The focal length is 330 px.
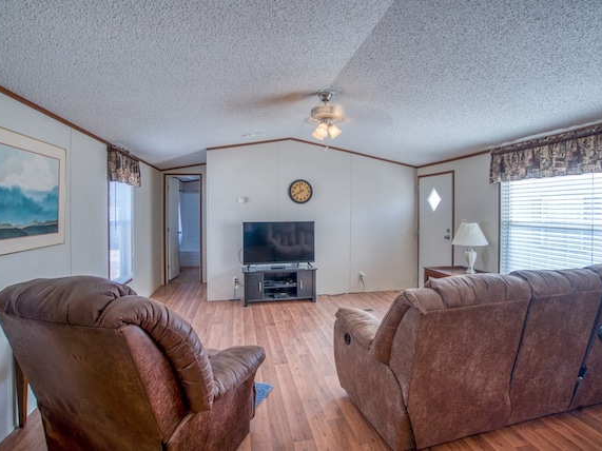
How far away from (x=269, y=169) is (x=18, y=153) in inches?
129

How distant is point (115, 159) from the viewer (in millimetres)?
3674

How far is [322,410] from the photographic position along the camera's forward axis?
2.25 metres

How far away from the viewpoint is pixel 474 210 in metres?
4.37

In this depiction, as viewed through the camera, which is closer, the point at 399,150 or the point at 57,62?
the point at 57,62

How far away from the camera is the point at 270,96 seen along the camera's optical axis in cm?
305

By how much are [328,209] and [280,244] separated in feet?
3.27

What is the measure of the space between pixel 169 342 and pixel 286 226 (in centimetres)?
370

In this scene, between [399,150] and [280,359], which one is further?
[399,150]

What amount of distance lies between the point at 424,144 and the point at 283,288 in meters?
2.85

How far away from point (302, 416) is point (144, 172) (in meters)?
4.40

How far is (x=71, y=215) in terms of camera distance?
283 centimetres

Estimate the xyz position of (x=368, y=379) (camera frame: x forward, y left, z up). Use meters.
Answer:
(1.96, -0.41, -0.93)

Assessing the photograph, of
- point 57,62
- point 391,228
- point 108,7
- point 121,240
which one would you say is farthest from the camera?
point 391,228

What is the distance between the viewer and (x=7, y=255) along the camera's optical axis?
2053 millimetres

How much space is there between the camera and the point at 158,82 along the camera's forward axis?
2.39 m

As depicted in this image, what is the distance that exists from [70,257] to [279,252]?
105 inches

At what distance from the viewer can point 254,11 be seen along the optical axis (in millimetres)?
1722

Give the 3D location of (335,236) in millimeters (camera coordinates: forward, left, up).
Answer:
(5337, -571, -180)

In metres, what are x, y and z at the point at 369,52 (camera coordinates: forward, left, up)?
(2.27, -0.48, 1.20)

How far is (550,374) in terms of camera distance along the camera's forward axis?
1.91 m

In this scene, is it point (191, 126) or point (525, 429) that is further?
point (191, 126)

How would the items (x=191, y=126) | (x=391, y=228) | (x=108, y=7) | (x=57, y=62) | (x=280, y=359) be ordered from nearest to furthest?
(x=108, y=7), (x=57, y=62), (x=280, y=359), (x=191, y=126), (x=391, y=228)
